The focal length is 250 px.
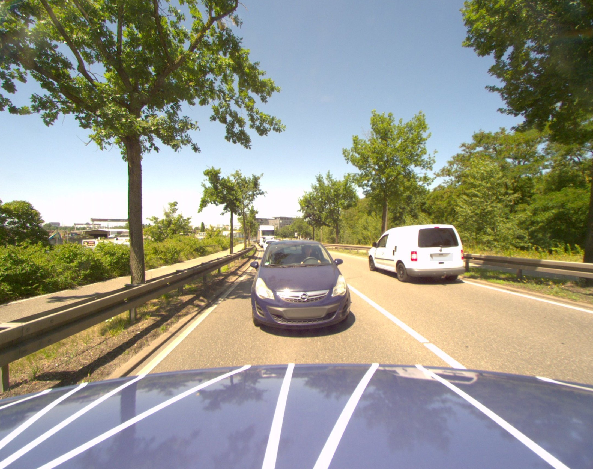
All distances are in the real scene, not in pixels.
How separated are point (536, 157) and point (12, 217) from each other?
34830 millimetres

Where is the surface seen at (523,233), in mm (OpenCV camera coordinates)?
(14753, -46, 16498)

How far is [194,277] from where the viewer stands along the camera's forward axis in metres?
6.19

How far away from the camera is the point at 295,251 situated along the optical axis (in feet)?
17.5

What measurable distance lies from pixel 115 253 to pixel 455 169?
28.1 metres

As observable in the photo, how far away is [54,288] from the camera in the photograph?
6.55 metres

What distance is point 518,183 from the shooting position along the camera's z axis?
21.8 metres

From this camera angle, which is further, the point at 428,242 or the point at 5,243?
the point at 5,243

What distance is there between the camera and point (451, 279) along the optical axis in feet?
19.9

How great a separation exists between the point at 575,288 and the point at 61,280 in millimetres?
13514

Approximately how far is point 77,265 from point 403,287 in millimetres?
10122

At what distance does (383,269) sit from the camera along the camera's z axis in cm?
936

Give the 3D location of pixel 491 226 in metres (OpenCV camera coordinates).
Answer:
(14.76, -0.62, 19.13)

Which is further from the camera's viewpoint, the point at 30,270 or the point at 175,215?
the point at 175,215

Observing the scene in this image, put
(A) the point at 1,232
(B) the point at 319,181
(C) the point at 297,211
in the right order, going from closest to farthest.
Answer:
(A) the point at 1,232 → (B) the point at 319,181 → (C) the point at 297,211

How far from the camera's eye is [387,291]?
728 centimetres

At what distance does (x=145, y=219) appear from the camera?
2134cm

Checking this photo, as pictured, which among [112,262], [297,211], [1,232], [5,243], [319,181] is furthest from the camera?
[297,211]

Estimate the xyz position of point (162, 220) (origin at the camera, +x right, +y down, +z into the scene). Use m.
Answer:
(-11.93, -1.27, 21.87)

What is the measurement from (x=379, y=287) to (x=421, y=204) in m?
40.3

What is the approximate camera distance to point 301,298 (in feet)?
12.0

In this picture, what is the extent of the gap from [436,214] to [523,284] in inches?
1118

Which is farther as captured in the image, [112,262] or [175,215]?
[175,215]
